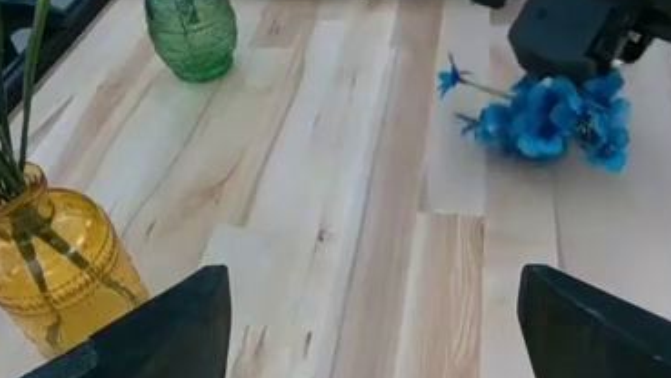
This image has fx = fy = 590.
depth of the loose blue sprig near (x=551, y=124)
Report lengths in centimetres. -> 38.8
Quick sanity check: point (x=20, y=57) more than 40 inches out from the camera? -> No
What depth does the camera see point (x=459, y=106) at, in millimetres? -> 466
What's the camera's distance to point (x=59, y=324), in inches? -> 11.4
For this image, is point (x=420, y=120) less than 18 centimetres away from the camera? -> No
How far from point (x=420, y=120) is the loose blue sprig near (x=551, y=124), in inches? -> 4.1
